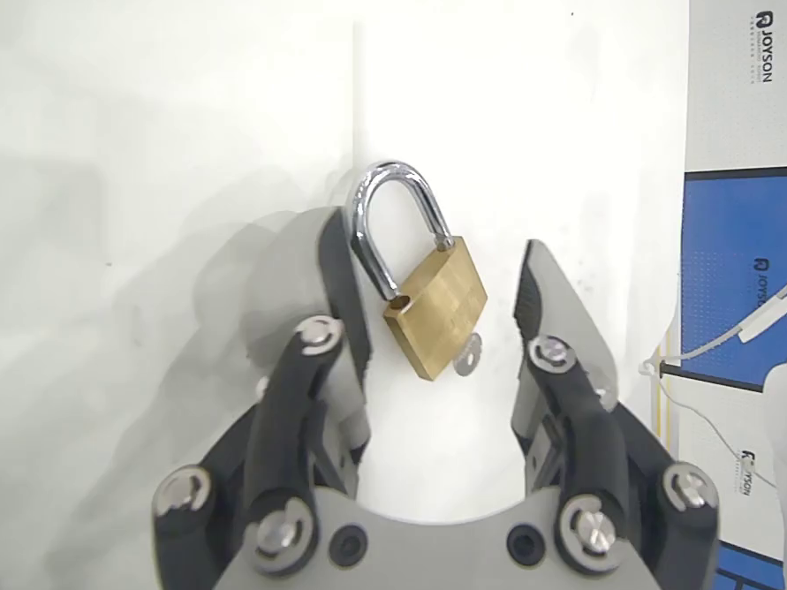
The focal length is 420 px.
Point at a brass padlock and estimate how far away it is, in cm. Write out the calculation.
Position in the image: (435, 310)
Endpoints: (372, 167), (458, 352)
Span in the image = sqrt((458 - 372)^2 + (352 - 167)^2) = 204 px
True span: about 7.7 cm
Distance = focal length * true span / span in the image = 420 * 7.7 / 204 = 15.9 cm
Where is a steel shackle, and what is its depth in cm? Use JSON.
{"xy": [388, 170], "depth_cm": 14.1}
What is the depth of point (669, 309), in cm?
56.7
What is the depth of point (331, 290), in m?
0.105
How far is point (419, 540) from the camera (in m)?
0.060
